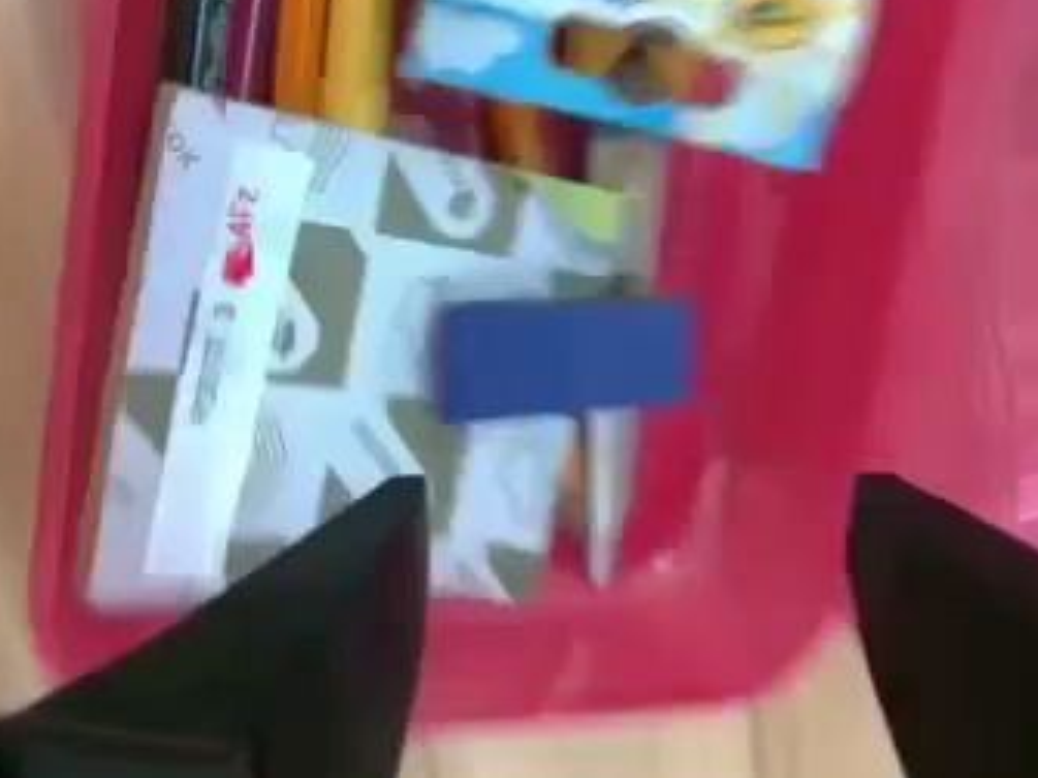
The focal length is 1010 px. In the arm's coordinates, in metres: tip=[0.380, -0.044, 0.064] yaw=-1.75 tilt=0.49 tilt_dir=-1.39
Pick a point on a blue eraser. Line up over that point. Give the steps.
Blue eraser: pixel (534, 354)
Spot straight below the gripper: (453, 405)
Offset right in the image ≈ 0.014 m
Offset up in the image ≈ 0.007 m
Image right, in the arm's axes = (cos(yaw), sin(yaw)) = (cos(-1.75), sin(-1.75)) = (-0.178, -0.984)
Image up, in the arm's axes = (-sin(yaw), cos(yaw)) = (0.984, -0.178)
Move = offset right × image right + offset up × image up = 0.014 × (-0.178, -0.984) + 0.007 × (0.984, -0.178) = (0.004, -0.015) m
New position = tip + move = (0.380, -0.044) + (0.004, -0.015) = (0.384, -0.059) m
Distance to move = √(0.004² + (-0.015)²) = 0.016 m
Lined up to begin with (within 0.02 m)? 0.016 < 0.02, so yes
